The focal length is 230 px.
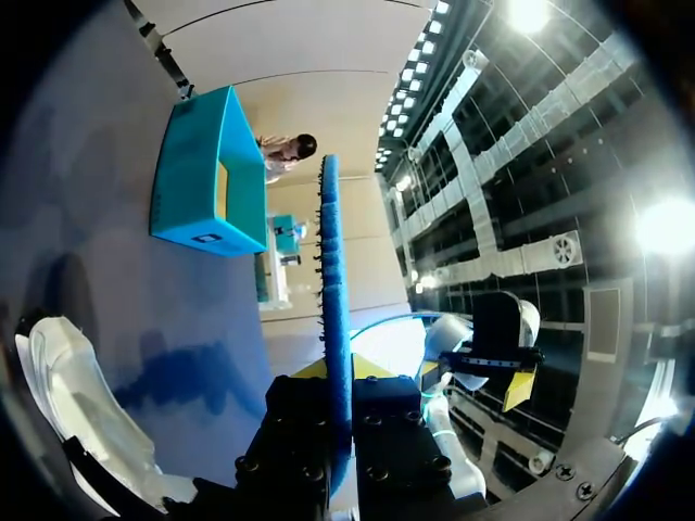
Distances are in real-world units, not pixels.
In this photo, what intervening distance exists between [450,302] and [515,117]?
4.87 meters

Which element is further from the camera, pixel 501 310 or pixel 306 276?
pixel 306 276

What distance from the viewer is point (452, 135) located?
434.7 cm

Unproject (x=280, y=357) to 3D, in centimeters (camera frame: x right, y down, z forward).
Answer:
(-62.8, 88.9, 205.1)

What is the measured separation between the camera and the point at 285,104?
5.678 ft

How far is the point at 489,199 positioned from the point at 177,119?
5.19 metres

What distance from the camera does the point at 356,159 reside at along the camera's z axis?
2.69 m

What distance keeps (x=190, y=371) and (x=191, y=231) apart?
0.27 meters

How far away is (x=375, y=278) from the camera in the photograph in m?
2.39

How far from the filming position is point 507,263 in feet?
12.17

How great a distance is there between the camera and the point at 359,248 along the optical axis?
2488 millimetres

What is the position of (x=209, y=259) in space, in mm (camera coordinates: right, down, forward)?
(-351, -16, 519)

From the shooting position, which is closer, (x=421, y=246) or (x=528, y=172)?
(x=528, y=172)

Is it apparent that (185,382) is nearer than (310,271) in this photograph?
Yes

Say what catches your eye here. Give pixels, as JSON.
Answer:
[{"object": "insole", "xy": [331, 282]}]

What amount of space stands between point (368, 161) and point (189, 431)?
119.54 inches

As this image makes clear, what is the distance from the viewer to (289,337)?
212.4 cm

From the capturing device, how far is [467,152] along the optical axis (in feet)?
13.46
